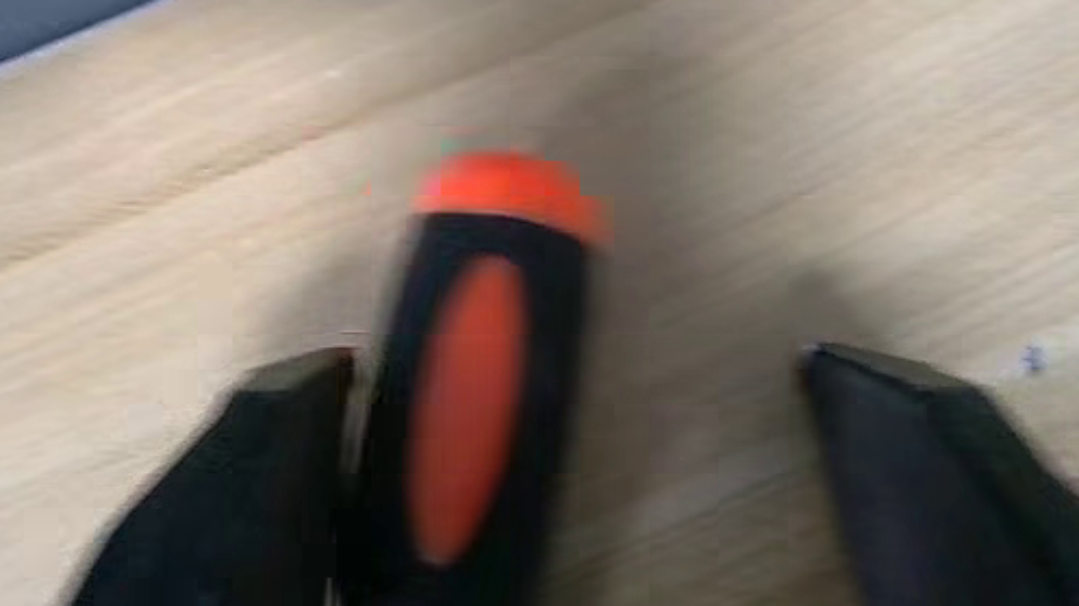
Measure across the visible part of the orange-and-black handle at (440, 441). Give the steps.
Real size ~ 2.2 cm
Opposite edges: (368, 426), (559, 468)
Apparent size = sqrt((559 - 368)**2 + (468 - 426)**2) = 196 px
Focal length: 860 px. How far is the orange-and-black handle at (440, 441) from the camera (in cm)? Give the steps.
Depth = focal length * real size / apparent size = 860 * 2.2 / 196 = 9.7 cm
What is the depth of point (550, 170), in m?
0.106
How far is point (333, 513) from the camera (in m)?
0.096
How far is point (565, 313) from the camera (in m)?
0.099
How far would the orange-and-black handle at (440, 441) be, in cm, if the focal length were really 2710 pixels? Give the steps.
Depth = focal length * real size / apparent size = 2710 * 2.2 / 196 = 30.4 cm
